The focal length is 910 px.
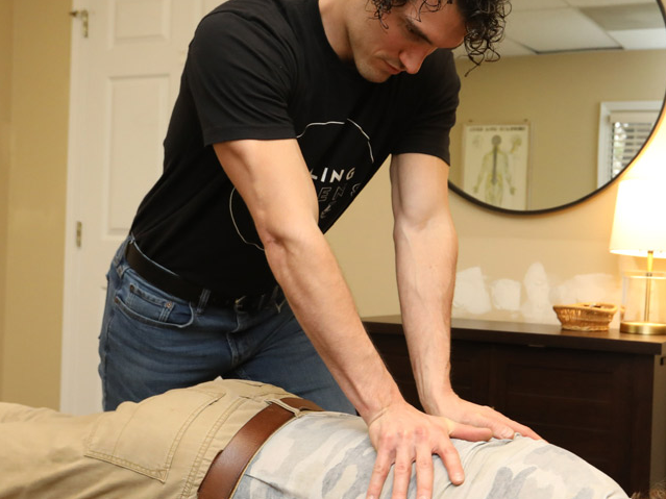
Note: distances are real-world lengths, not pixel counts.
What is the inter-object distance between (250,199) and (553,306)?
1.50 meters

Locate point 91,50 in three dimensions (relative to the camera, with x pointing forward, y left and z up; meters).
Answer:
(3.74, 0.95, 0.79)

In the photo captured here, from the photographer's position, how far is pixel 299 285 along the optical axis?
4.22 ft

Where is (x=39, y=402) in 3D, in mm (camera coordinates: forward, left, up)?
(3820, 1194, -628)

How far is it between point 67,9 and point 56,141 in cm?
53

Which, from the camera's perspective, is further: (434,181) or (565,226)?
(565,226)

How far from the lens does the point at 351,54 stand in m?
1.45

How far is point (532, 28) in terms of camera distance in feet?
9.51

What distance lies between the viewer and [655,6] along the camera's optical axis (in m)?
2.71

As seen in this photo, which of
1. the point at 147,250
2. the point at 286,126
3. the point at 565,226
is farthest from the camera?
the point at 565,226

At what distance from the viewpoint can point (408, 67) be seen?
136 cm

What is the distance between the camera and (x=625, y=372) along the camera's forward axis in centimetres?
224

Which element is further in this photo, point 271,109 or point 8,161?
point 8,161

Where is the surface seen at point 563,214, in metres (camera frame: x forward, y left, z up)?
(2.82, -0.73, 0.11)

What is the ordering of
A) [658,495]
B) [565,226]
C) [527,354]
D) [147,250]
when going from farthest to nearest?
[565,226] > [527,354] > [147,250] > [658,495]

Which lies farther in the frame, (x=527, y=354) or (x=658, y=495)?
(x=527, y=354)

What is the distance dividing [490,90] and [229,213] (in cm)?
167

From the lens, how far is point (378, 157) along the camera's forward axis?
1.62 meters

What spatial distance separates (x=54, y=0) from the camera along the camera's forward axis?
3833 mm

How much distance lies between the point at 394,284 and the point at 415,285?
5.03 ft

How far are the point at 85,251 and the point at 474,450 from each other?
2.81 metres

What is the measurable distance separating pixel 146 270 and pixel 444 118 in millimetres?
587

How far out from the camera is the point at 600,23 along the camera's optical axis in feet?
9.14
